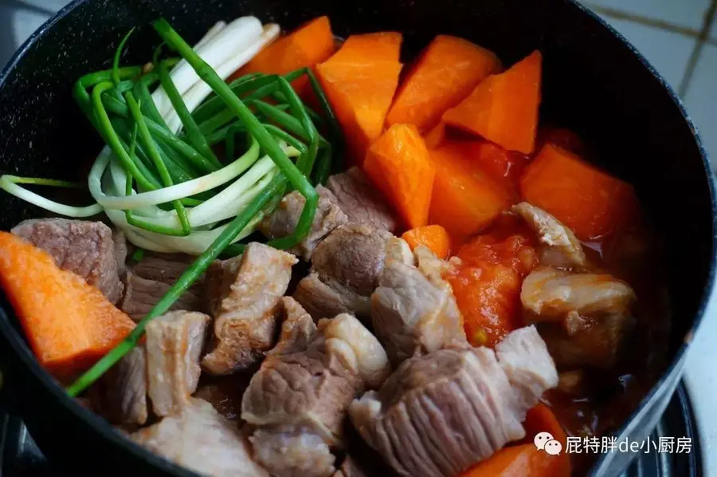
Along its longest axis, the stewed meat chunk at (246, 306) measures 4 centimetres.
Of the stewed meat chunk at (246, 306) and the diced carrot at (362, 86), the shallower in depth is the stewed meat chunk.
The width across the stewed meat chunk at (246, 306) works out to 2 centimetres.
The straight-line distance between the green onion at (252, 130) and the stewed meat chunk at (246, 306) is 6 centimetres.
In camera coordinates, the green onion at (252, 130) has a depth of 35 centimetres.
